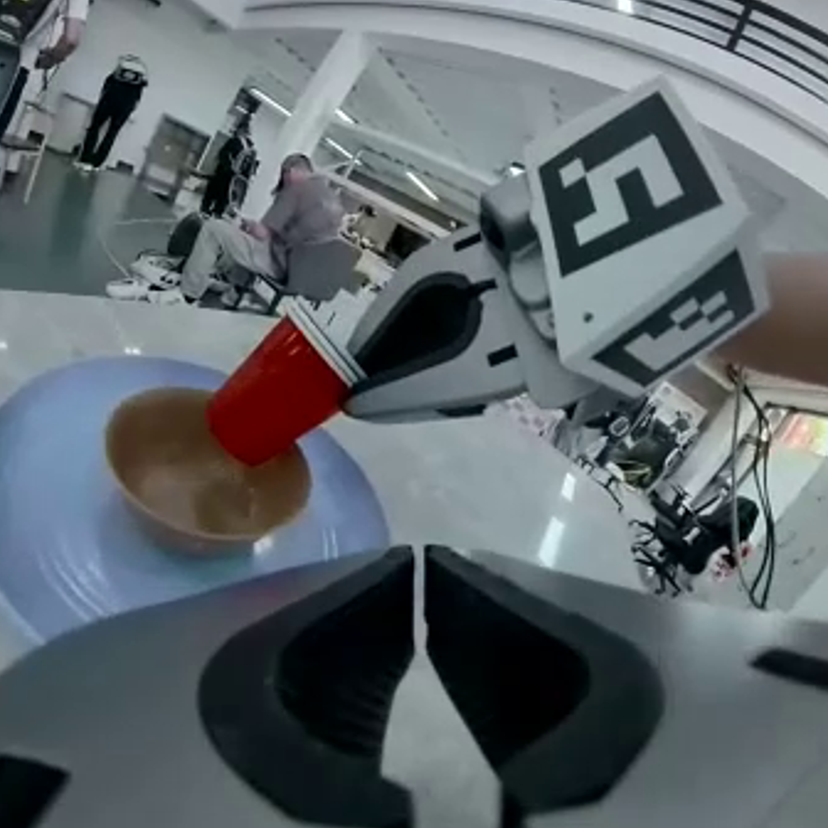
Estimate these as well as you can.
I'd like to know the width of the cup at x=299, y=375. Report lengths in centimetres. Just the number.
5.4
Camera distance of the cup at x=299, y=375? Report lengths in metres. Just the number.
0.186
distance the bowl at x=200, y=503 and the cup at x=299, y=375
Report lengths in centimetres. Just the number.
11.4
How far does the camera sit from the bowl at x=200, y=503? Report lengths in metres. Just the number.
0.207
